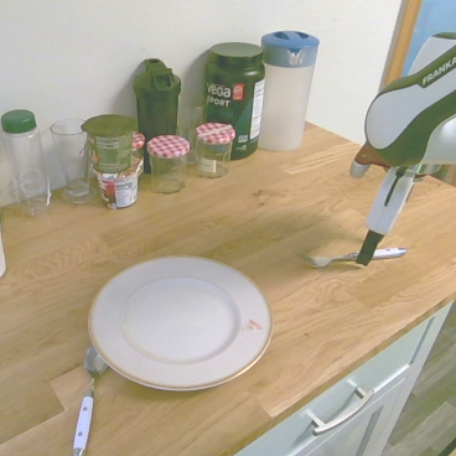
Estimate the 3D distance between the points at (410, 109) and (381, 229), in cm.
20.7
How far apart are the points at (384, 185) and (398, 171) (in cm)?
2.4
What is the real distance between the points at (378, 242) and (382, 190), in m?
0.110
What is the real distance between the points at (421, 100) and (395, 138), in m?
0.047
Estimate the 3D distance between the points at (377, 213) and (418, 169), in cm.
8.3
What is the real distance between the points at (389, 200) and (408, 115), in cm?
15.8
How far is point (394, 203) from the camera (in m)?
0.656
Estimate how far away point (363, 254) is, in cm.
77.1
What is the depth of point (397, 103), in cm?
53.6
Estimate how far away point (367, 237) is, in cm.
74.5
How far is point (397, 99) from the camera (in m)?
0.536
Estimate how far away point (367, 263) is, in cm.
77.8
